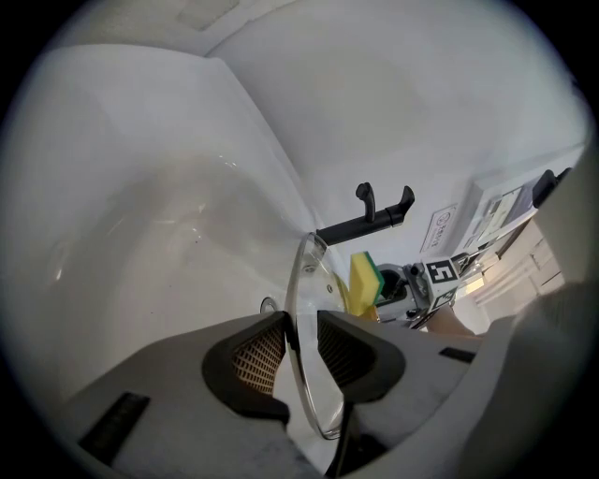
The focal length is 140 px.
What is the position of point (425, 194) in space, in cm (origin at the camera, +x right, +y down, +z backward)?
(36.0, -13.4, -31.8)

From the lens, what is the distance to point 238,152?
12.2 cm

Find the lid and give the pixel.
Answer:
[309, 282]

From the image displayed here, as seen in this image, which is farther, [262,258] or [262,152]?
[262,258]

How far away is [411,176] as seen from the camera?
0.281 m

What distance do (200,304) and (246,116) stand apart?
241 mm

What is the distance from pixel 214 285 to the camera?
17.0 centimetres

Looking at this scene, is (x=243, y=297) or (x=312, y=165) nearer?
(x=243, y=297)

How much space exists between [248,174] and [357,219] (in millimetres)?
224

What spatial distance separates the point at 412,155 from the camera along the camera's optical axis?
9.49 inches

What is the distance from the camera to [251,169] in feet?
0.468

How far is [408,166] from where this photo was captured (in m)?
0.261

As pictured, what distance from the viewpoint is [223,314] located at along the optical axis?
0.558 ft

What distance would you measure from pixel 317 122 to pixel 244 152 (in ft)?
0.511

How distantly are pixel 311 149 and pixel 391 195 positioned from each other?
0.241 m

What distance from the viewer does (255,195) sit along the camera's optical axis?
0.523 feet

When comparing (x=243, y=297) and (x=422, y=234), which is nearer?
(x=243, y=297)

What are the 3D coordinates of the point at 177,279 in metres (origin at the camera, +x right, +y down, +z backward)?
(-0.135, 0.043, -0.124)
